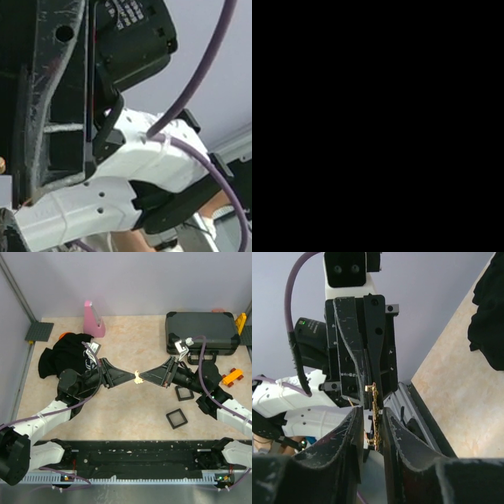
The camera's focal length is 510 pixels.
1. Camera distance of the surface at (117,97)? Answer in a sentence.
The camera is separated from the surface at (117,97) by 36.4 centimeters.
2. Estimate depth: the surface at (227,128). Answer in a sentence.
From the viewpoint of this photo, the surface at (227,128) is 92.0 centimeters away.
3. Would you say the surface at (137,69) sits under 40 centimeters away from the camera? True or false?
True
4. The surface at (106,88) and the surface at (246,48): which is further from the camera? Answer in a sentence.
Out of the surface at (106,88) and the surface at (246,48), the one further from the camera is the surface at (246,48).
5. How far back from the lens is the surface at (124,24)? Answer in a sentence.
The camera is separated from the surface at (124,24) by 31.9 centimeters.
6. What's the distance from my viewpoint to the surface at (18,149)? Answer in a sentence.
The surface at (18,149) sits 17.3 centimeters from the camera.
